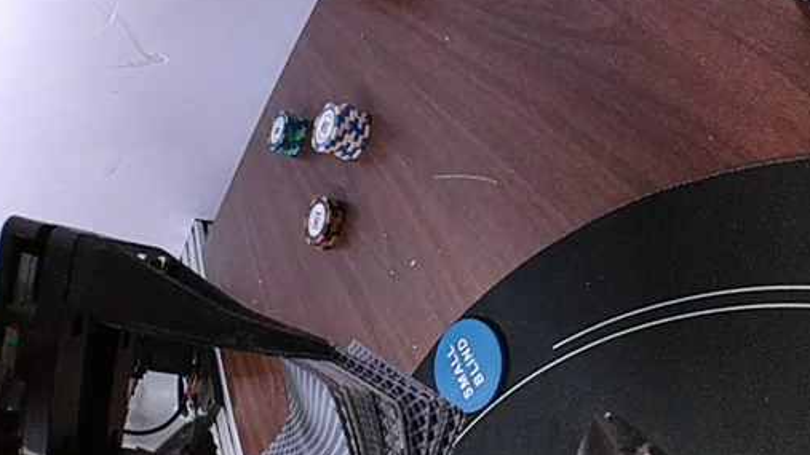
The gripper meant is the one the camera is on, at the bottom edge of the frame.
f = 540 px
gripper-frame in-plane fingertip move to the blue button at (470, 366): 3.6 cm to the right, 11.0 cm down
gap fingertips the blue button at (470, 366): 17.6 cm
